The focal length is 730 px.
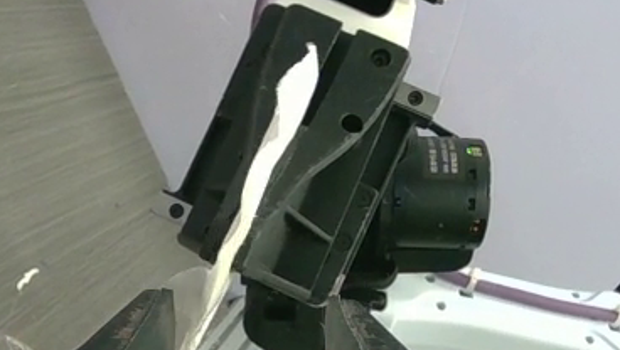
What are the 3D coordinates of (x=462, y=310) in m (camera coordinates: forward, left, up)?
(0.415, -0.085, -0.077)

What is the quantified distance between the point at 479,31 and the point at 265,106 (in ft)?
1.739

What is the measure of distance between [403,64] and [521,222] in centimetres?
53.6

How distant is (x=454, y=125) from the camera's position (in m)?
0.765

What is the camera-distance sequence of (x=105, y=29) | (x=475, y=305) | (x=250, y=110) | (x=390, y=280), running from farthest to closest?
(x=105, y=29)
(x=475, y=305)
(x=390, y=280)
(x=250, y=110)

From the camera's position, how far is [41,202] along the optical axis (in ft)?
2.001

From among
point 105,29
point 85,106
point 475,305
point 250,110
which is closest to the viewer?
point 250,110

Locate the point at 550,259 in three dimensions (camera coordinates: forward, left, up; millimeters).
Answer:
(772, -248, -90)

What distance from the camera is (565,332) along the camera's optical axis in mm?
428

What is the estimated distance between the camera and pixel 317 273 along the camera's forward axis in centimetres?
26.4

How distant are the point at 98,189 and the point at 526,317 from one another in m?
0.433

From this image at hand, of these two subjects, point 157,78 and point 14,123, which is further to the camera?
point 157,78

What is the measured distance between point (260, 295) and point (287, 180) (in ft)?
0.579

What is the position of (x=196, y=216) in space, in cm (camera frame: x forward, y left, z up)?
(26.8, 4.3, -1.5)

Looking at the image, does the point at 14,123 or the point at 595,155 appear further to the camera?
the point at 595,155

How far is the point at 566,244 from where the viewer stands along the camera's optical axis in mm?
765

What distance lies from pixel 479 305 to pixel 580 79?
388 mm

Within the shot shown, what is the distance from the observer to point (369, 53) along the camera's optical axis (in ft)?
0.899

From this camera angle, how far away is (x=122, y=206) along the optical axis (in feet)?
2.368

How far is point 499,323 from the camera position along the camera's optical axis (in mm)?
417

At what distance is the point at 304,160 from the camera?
23.4cm

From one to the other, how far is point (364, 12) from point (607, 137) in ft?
1.659

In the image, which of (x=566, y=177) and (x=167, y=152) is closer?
(x=566, y=177)
